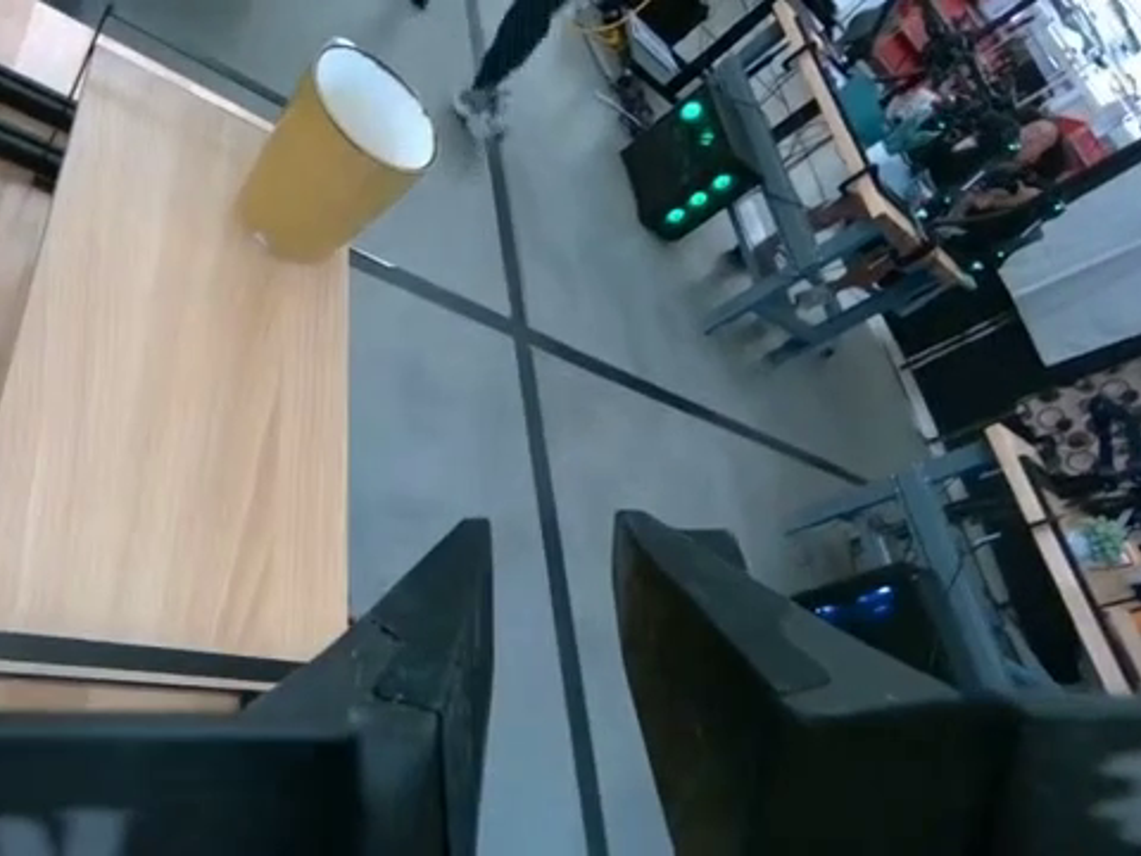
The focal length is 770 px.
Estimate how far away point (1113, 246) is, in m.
4.185
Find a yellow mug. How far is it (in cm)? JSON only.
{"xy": [329, 148], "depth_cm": 45.7}
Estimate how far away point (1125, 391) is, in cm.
411.9
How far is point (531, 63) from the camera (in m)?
3.365
